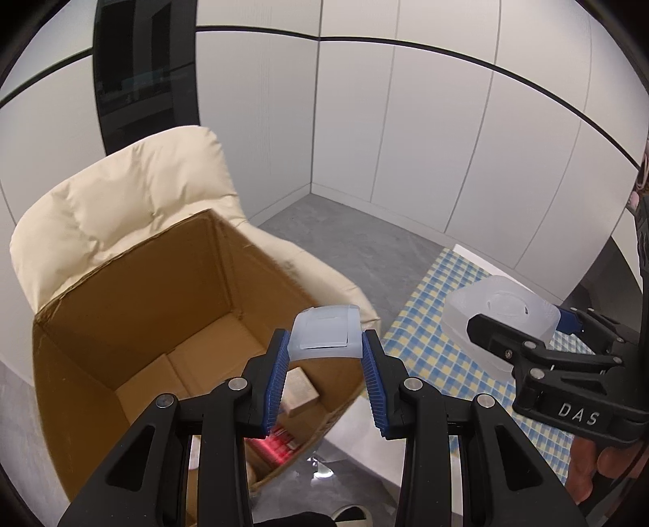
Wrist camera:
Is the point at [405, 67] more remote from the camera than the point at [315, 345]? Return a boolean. true
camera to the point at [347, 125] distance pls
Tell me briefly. That's 1182 millimetres.
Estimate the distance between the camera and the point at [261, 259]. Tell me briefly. About 251 millimetres from the camera.
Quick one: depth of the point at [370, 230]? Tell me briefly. I'd estimate 1354 millimetres.
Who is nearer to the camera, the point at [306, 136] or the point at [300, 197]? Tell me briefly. Closer: the point at [306, 136]
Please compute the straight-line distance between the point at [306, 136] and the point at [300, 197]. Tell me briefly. Just about 403 millimetres.
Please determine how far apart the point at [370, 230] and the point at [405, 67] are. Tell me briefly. Roughly 908 millimetres.
